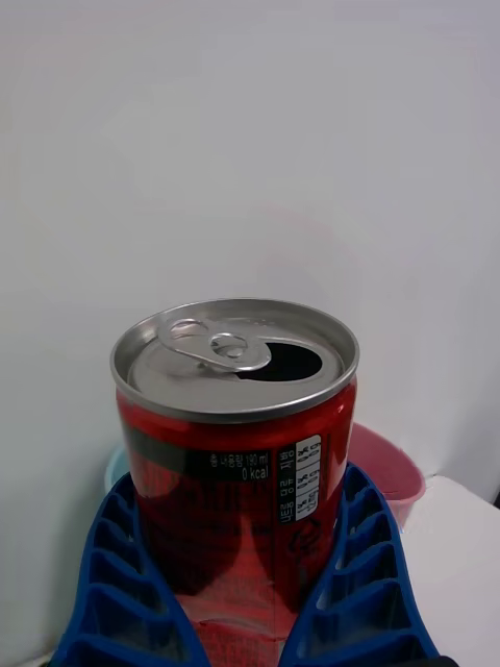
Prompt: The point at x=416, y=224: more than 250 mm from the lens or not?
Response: yep

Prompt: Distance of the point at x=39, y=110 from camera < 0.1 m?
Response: nope

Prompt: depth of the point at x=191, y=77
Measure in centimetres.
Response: Close to 27.5 cm.

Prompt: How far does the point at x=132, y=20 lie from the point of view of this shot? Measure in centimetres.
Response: Around 24.2 cm.

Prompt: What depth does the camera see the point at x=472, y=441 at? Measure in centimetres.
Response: It's 97.7 cm away.

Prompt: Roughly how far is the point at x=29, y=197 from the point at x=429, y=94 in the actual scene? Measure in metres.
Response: 0.413 m or so.

